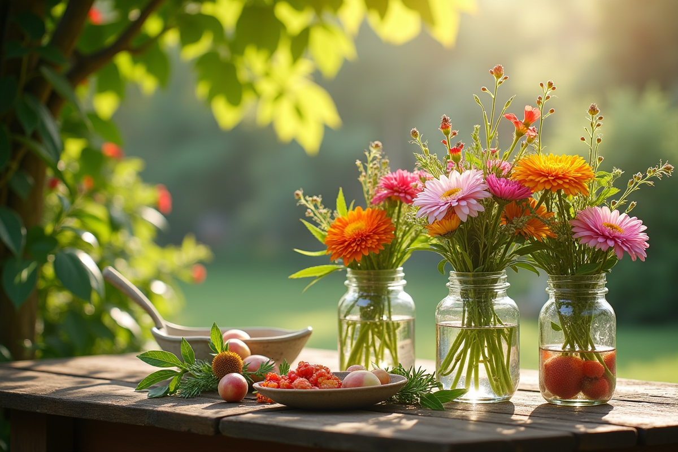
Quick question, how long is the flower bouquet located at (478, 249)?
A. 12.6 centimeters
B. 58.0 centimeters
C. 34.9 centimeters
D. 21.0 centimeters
C
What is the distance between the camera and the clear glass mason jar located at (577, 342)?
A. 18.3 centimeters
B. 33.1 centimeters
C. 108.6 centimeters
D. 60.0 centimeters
C
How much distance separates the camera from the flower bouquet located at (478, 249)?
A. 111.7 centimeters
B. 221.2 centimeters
A
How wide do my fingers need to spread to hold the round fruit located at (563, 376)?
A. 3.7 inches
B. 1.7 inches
B
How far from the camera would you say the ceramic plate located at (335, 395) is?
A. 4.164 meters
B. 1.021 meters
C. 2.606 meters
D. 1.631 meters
B
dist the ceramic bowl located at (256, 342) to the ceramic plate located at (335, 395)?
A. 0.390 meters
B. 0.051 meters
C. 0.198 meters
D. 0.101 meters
C
